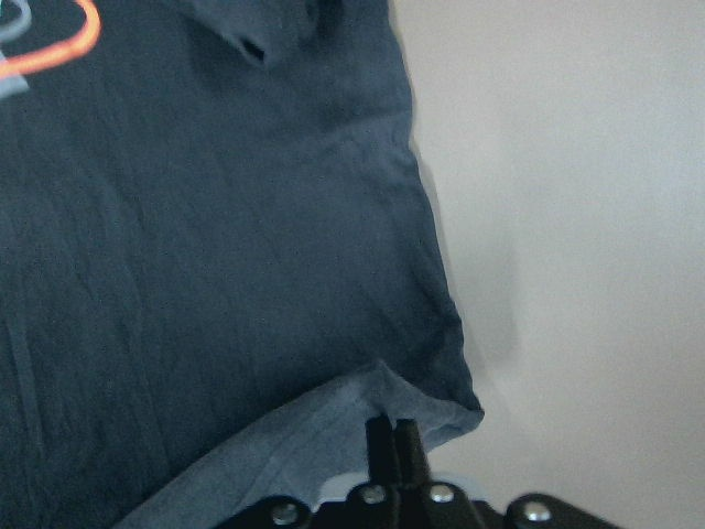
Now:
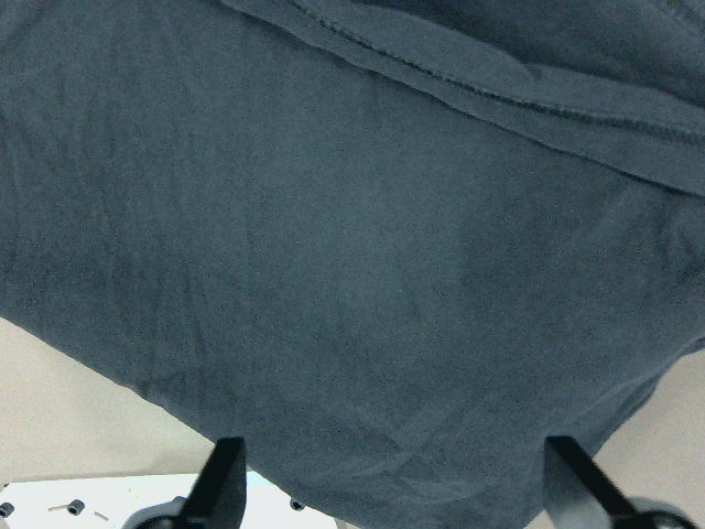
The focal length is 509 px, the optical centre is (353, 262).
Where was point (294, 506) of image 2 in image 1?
out of view
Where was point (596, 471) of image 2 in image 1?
on the gripper
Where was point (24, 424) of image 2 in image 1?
out of view
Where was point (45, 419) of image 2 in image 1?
out of view
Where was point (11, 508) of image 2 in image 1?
out of view
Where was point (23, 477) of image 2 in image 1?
out of view
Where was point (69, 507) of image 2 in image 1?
out of view
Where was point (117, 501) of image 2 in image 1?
out of view
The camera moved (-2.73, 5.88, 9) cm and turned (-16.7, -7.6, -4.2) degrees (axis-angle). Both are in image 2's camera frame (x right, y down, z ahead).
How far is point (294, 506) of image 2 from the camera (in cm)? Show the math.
In image 1: out of view, so can't triangulate
Depth by eye: about 27.8 cm
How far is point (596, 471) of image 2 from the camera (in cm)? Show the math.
In image 1: it moves with the camera, so can't triangulate
Depth by eye: about 11.7 cm
